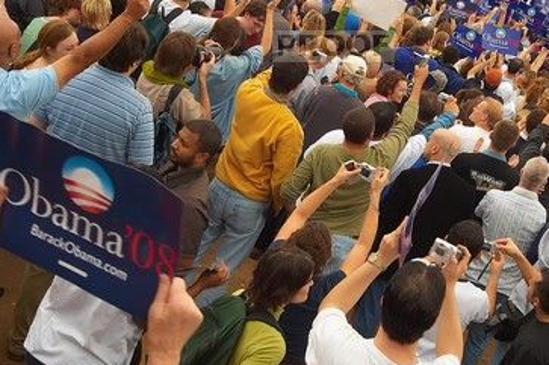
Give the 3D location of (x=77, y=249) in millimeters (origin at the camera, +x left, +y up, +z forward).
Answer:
(547, -184, 2388)

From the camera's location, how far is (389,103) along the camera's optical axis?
19.3ft

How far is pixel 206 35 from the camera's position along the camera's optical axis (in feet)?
22.6

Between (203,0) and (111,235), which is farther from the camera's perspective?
(203,0)

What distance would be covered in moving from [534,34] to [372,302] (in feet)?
57.4

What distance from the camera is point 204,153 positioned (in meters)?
4.37

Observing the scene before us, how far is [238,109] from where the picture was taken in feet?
17.4

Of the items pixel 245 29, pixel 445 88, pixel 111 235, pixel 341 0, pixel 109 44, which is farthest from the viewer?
pixel 341 0

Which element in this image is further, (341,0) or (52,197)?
(341,0)

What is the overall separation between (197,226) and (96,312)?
3.15ft

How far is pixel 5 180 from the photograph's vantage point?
8.10 ft

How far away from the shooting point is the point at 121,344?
3.25m

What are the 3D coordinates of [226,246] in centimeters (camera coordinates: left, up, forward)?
(31, -41, 548)

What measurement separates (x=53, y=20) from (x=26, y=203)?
288 cm

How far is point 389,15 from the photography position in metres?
9.76

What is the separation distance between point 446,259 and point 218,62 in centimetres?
339

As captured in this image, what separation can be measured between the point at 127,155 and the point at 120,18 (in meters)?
1.01

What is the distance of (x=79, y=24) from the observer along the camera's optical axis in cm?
605

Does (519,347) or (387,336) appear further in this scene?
(519,347)

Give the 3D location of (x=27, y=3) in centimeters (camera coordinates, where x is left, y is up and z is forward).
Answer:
(189, 137, 649)

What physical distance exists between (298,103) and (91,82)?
2.63m

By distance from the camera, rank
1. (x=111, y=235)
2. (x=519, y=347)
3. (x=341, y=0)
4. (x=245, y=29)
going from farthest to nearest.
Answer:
(x=341, y=0) > (x=245, y=29) > (x=519, y=347) > (x=111, y=235)

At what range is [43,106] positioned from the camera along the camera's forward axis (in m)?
4.42
